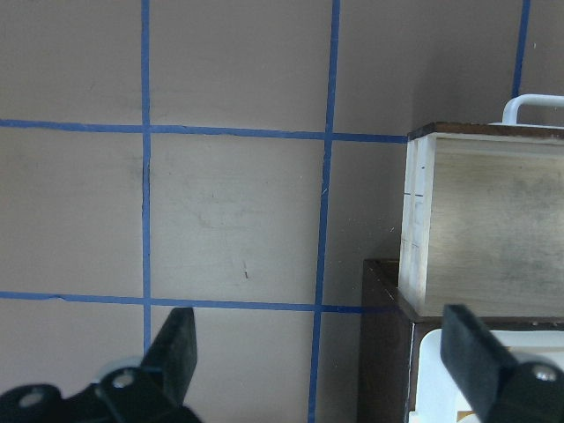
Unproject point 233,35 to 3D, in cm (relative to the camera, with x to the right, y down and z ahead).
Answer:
(-7.0, -22.3, 52.5)

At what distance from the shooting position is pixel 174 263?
565mm

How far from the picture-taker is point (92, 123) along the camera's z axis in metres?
0.539

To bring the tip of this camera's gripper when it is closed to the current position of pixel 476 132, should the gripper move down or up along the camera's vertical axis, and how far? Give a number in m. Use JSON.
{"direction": "up", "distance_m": 0.107}

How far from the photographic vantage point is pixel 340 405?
0.596 metres

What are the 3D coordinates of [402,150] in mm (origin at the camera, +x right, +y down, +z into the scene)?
(150, -80, 546)

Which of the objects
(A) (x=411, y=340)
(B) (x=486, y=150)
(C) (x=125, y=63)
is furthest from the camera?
(C) (x=125, y=63)

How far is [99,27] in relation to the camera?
52.2 centimetres

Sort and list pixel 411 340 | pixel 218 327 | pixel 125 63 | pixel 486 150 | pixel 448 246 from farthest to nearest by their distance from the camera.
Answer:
pixel 218 327 > pixel 125 63 > pixel 448 246 > pixel 486 150 > pixel 411 340

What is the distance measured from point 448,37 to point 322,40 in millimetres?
161

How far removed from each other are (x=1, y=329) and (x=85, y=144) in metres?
0.291

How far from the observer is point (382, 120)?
541 millimetres

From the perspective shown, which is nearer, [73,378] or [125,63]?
[125,63]

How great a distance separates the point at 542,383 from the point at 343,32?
50.7 centimetres

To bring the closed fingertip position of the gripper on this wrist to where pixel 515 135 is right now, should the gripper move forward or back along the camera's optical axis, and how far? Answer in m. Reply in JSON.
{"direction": "forward", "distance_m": 0.204}

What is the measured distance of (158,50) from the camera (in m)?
0.526

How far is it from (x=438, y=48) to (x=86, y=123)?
1.530ft

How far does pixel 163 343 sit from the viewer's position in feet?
0.385

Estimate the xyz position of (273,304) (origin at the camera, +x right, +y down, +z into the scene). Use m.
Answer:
(-0.022, 0.131, 0.574)

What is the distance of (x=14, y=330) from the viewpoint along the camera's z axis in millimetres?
578

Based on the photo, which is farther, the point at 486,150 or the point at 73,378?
the point at 73,378

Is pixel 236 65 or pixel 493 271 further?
pixel 236 65

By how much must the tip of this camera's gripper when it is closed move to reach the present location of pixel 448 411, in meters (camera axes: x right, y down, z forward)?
(0.121, 0.128, 0.181)

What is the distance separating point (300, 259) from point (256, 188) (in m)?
0.115

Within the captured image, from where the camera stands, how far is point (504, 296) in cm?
44.0

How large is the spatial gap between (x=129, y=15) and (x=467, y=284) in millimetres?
516

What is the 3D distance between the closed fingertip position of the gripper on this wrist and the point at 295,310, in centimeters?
42.9
